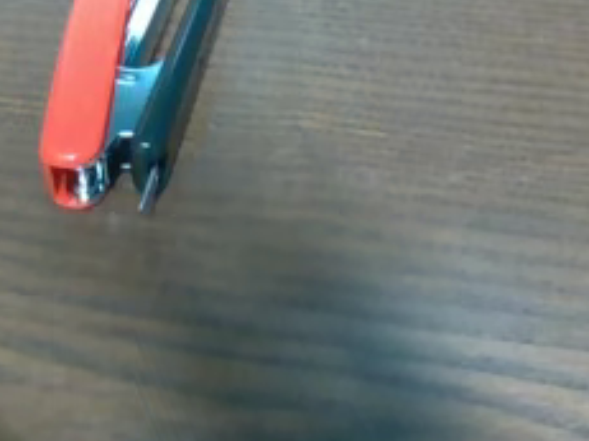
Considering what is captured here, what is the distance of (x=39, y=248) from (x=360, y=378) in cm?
8.2

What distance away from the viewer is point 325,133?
0.735 feet

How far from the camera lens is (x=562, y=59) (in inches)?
9.64

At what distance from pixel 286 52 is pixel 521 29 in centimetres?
6.6

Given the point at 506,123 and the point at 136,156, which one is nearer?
the point at 136,156

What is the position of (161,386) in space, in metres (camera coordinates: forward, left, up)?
(0.183, 0.030, -0.037)

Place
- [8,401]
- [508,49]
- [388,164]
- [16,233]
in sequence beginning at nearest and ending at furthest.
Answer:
1. [8,401]
2. [16,233]
3. [388,164]
4. [508,49]

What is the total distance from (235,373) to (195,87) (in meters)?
0.081

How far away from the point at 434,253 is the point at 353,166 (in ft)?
0.100

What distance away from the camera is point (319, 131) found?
0.224m

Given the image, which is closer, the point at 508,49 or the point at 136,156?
the point at 136,156

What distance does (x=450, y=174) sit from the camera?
221mm

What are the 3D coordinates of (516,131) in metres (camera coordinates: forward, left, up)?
(0.231, -0.056, 0.023)

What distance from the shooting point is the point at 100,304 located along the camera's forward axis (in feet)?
0.627

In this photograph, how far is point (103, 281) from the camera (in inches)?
7.65

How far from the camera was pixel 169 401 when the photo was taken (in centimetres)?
18.1

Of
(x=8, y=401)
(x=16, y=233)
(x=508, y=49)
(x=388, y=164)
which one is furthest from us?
(x=508, y=49)

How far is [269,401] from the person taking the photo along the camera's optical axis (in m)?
0.184

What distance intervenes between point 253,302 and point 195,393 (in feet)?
0.087

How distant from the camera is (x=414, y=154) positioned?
223mm

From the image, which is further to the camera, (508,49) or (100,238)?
(508,49)

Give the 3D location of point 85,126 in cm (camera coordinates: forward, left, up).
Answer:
(19.1, 4.9, 2.2)

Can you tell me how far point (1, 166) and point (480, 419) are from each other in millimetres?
131
